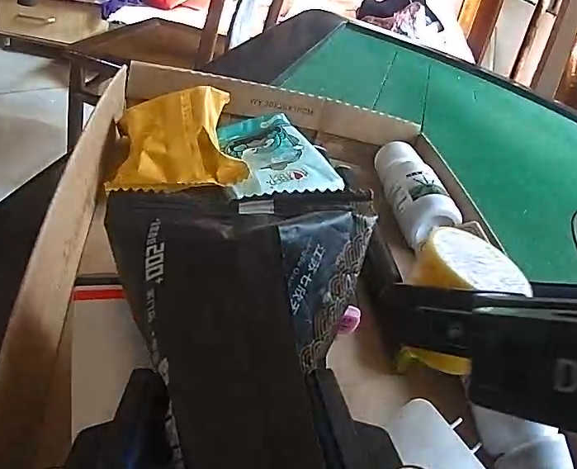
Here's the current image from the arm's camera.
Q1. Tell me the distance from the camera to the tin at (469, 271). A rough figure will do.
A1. 15 centimetres or so.

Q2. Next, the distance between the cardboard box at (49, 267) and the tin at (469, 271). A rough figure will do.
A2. My estimate is 14 centimetres.

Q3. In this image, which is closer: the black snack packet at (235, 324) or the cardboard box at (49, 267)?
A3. The black snack packet sits closer.

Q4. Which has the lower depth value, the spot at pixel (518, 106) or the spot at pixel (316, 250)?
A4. The spot at pixel (316, 250) is nearer the lens.

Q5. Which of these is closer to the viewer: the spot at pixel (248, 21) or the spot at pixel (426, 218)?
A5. The spot at pixel (426, 218), by the look of it.

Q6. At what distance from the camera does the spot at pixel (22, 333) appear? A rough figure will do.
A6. Estimated at 14 centimetres.

